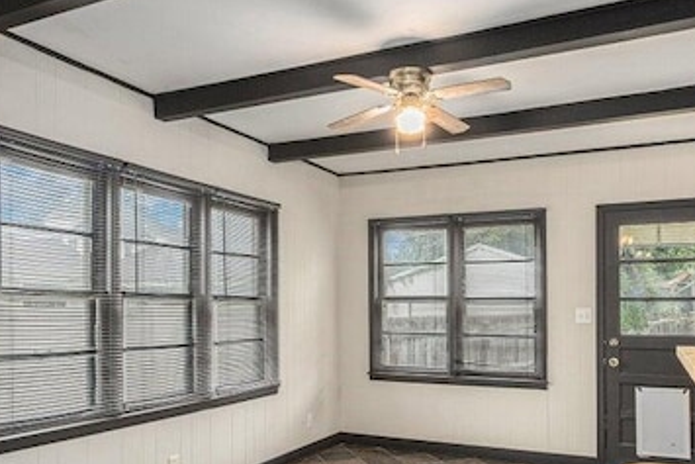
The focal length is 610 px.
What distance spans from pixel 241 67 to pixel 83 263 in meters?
1.42

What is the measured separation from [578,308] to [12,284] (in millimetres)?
4099

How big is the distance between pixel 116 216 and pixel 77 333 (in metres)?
0.73

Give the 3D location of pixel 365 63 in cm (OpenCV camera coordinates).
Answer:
(10, -88, 341)

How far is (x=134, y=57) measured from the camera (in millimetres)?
3532

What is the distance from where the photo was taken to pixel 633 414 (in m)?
4.73

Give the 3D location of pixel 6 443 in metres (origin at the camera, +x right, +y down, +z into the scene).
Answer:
(-1.66, 1.04, 2.99)

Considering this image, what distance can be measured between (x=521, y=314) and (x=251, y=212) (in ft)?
8.13

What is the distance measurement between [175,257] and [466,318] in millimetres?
2682

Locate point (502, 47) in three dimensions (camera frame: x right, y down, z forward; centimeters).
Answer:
(75, -88, 305)

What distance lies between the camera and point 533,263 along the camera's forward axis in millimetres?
5274

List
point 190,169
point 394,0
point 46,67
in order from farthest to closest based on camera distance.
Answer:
point 190,169
point 46,67
point 394,0

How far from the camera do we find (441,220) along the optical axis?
5686 mm

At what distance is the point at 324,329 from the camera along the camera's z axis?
230 inches

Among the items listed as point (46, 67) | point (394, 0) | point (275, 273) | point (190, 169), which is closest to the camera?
point (394, 0)

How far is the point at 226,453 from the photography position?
443cm

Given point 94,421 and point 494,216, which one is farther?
point 494,216

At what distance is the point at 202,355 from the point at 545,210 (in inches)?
120

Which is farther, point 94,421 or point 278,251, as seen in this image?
point 278,251

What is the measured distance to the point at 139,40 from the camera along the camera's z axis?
332 cm

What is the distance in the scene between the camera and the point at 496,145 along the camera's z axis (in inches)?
199

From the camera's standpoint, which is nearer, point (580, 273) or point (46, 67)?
point (46, 67)

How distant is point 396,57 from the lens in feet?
10.9
